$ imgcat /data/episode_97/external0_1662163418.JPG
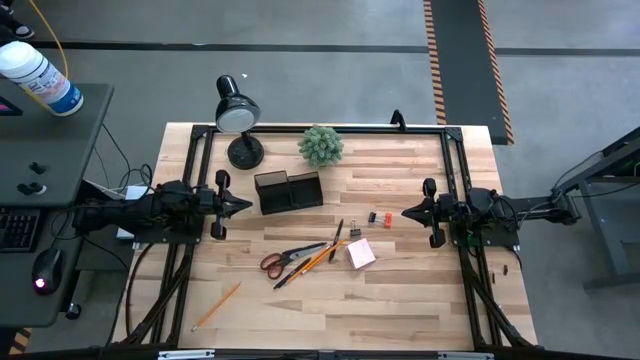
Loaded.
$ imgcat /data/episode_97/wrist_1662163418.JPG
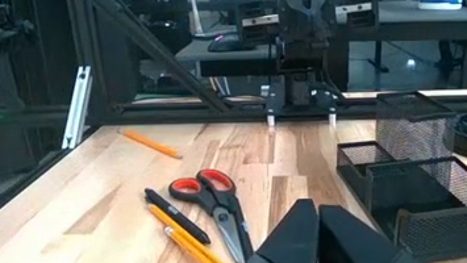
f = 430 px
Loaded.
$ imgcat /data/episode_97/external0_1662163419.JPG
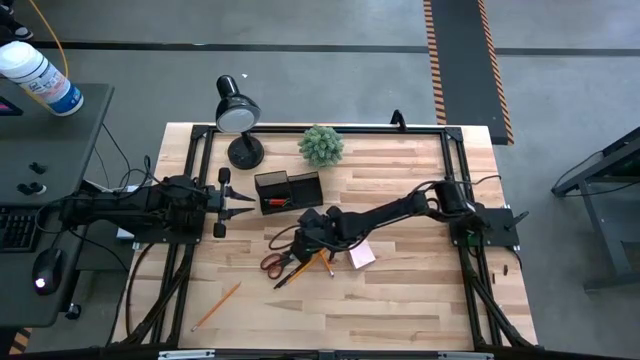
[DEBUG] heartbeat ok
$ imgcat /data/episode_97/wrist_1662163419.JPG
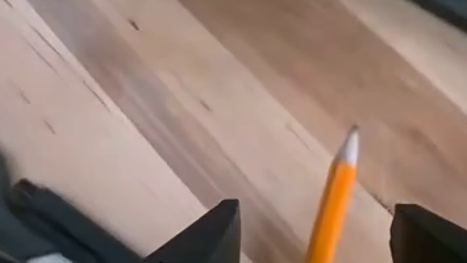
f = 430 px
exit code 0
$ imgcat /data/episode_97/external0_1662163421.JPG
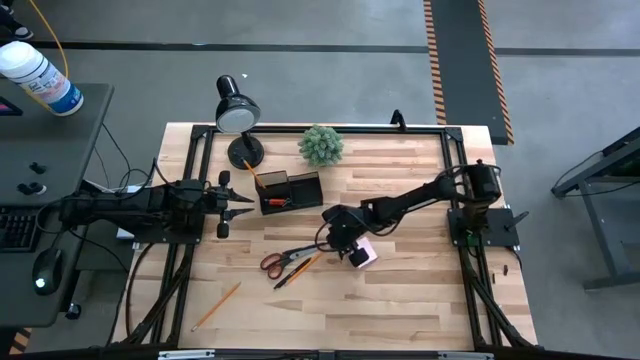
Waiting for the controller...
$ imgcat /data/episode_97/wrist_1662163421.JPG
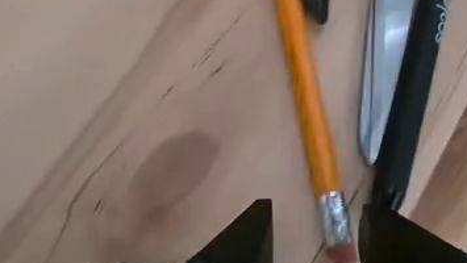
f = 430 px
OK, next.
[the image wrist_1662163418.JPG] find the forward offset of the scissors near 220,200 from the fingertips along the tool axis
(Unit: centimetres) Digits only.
32.9

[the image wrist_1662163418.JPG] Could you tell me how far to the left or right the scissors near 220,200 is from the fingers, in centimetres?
7.8 to the left

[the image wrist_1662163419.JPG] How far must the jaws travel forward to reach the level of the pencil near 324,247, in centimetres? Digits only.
1.4

